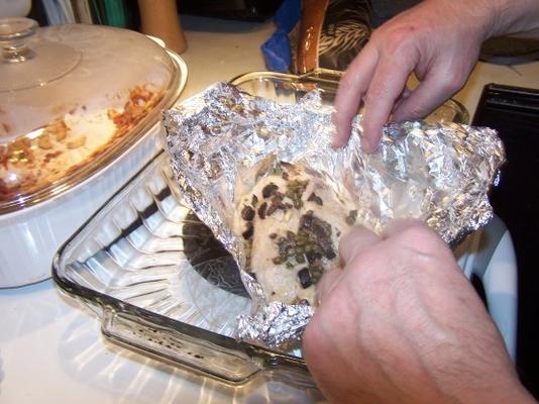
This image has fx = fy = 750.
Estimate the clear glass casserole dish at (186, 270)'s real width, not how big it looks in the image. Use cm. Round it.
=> ~21 cm
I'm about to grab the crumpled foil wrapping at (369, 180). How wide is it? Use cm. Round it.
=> ~27 cm
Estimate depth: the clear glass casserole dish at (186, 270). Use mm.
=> ~617 mm
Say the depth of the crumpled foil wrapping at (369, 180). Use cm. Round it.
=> ~64 cm
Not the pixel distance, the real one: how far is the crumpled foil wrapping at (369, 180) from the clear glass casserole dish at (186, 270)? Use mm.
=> ~174 mm
